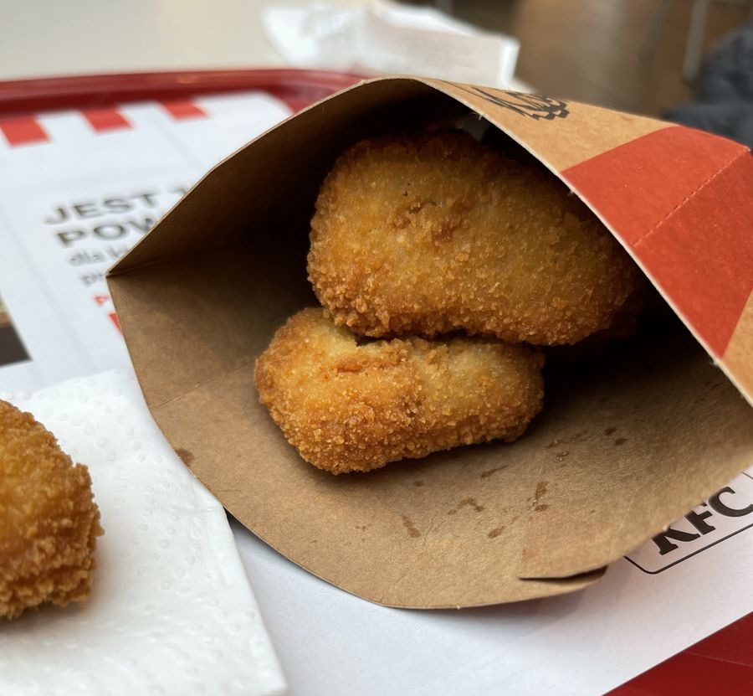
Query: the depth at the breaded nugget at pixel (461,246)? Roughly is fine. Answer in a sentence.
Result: The breaded nugget at pixel (461,246) is at a depth of 19 cm.
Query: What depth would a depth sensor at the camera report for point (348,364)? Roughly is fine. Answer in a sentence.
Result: Point (348,364) appears at a camera distance of 19 cm.
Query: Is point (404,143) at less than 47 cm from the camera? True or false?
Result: True
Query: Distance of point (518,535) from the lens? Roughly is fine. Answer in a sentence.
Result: Point (518,535) sits 18 cm from the camera.
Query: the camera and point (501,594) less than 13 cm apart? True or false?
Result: False
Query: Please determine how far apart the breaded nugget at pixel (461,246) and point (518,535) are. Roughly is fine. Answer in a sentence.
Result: The straight-line distance between the breaded nugget at pixel (461,246) and point (518,535) is 5 cm.
